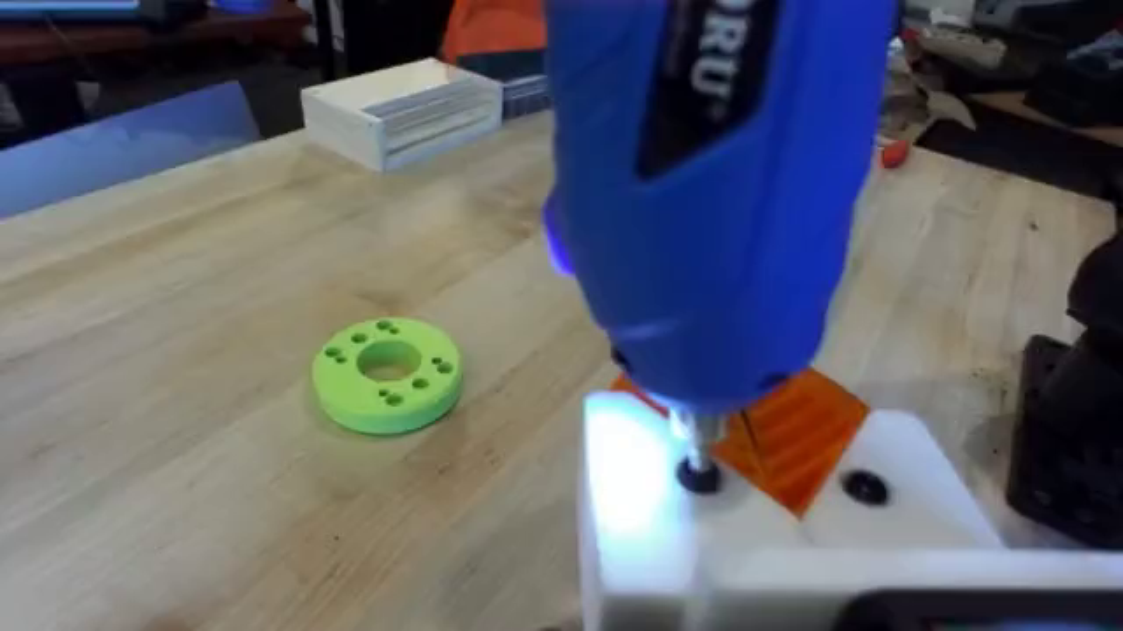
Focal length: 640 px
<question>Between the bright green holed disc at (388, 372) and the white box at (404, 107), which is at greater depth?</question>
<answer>The more distant is the white box.</answer>
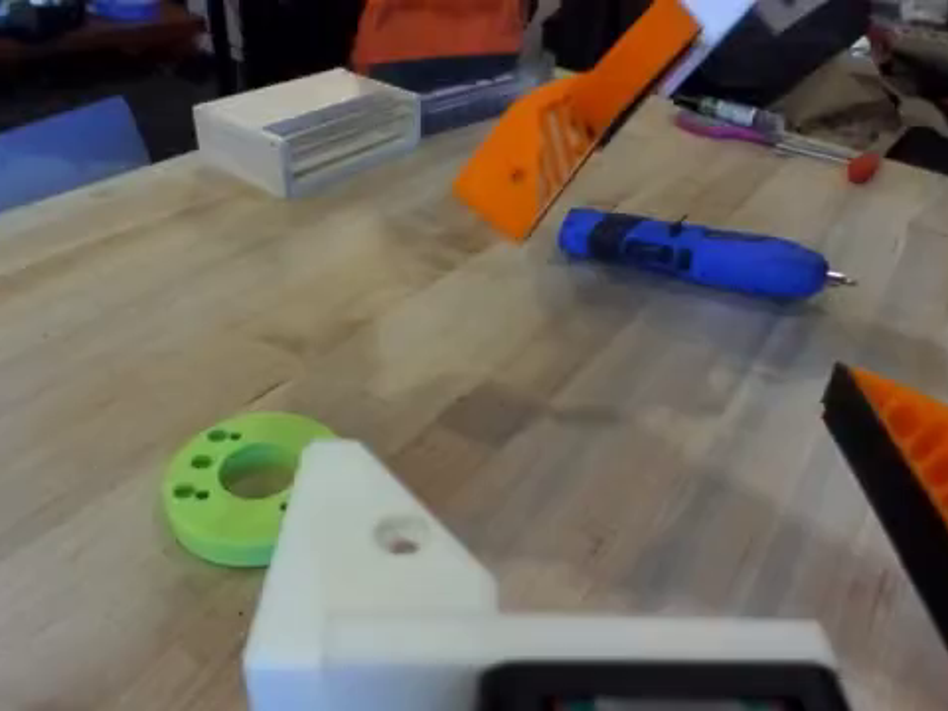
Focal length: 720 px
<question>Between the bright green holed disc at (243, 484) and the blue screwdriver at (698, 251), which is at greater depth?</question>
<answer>The more distant is the blue screwdriver.</answer>
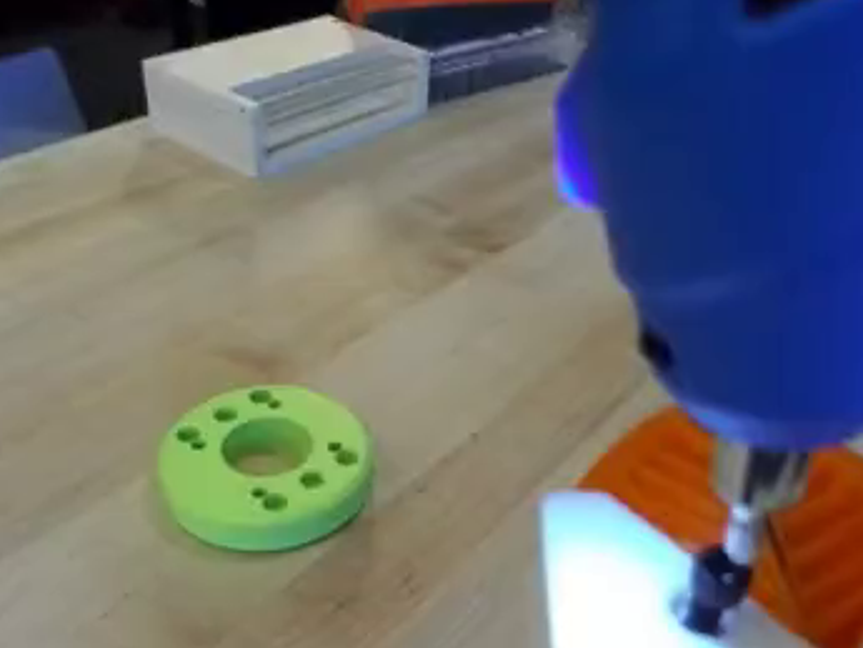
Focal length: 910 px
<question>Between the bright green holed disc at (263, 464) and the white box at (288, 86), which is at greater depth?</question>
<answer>The more distant is the white box.</answer>
